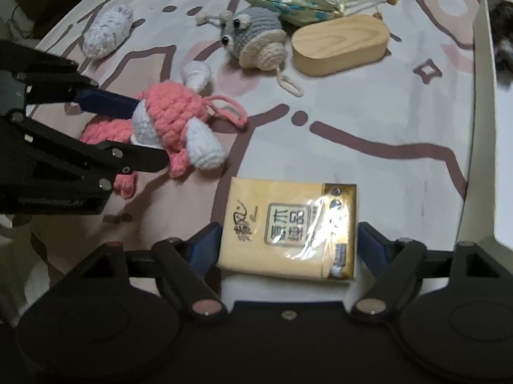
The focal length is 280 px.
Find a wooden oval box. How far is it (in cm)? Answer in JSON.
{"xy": [328, 47], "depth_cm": 21.9}
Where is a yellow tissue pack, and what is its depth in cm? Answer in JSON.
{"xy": [292, 230], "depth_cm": 12.9}
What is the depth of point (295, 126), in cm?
20.7
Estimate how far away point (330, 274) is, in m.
0.120
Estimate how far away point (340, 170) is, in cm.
18.7
